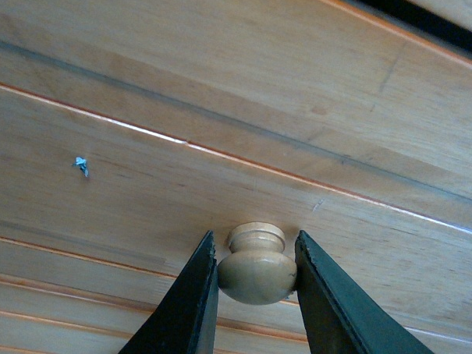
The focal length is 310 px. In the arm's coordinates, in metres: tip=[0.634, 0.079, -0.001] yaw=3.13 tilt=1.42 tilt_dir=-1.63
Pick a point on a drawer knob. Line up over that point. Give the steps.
Drawer knob: at (257, 272)
Where the gripper would land: (247, 240)
Error right in the image ≈ 0.000 m
Error up in the image ≈ -0.015 m
Image right, in the arm's axes = (cos(yaw), sin(yaw)) = (cos(3.13), sin(3.13)) = (-1.000, 0.012)
Image up, in the arm's axes = (-sin(yaw), cos(yaw)) = (-0.012, -1.000)
Move = error right · image right + error up · image up = 0.000 · (-1.000, 0.012) + (-0.015) · (-0.012, -1.000) = (0.000, 0.015) m
Goal = tip + move = (0.634, 0.079) + (0.000, 0.015) = (0.634, 0.094) m
Length of the move = √(0.000² + 0.015²) = 0.015 m
Lined up to begin with (within 0.02 m)? 0.015 < 0.02, so yes
